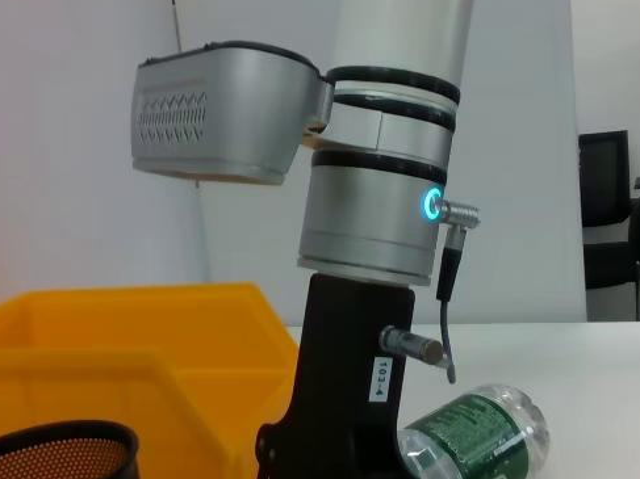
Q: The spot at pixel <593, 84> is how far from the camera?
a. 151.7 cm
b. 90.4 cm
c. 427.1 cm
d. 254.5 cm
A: d. 254.5 cm
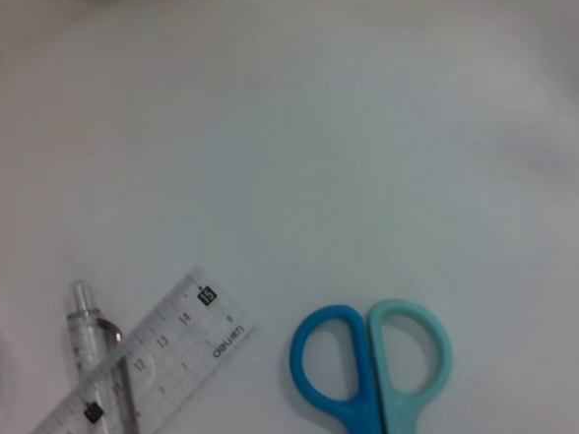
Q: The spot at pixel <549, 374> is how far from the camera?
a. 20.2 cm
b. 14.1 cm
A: a. 20.2 cm
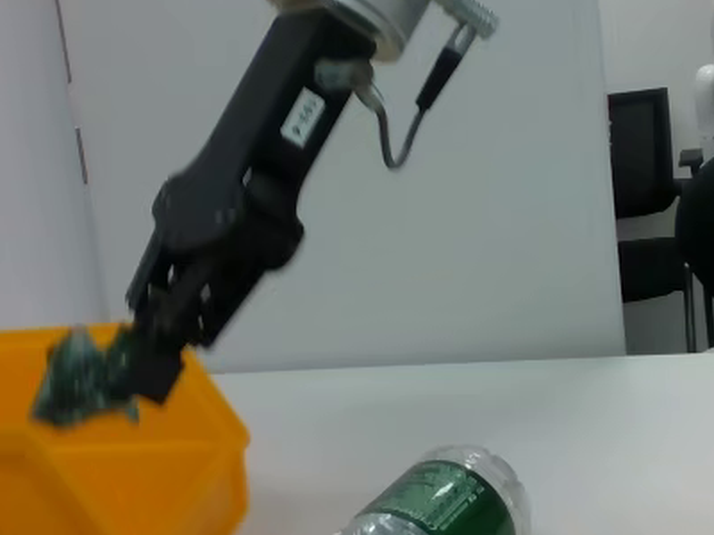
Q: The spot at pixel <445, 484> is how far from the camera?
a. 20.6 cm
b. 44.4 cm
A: b. 44.4 cm
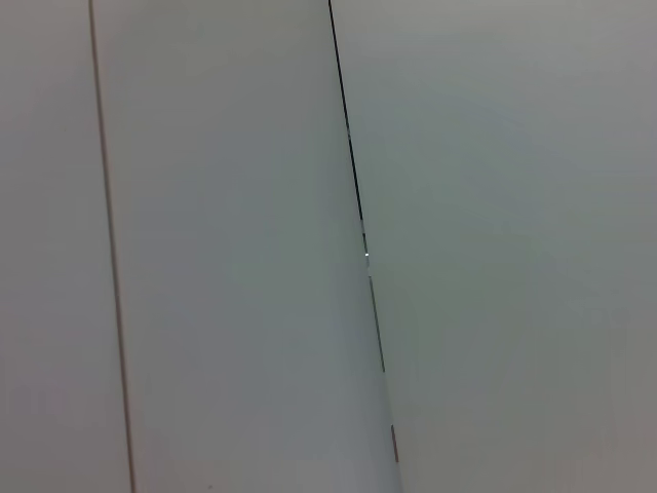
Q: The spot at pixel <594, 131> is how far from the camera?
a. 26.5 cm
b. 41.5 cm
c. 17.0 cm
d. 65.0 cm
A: d. 65.0 cm
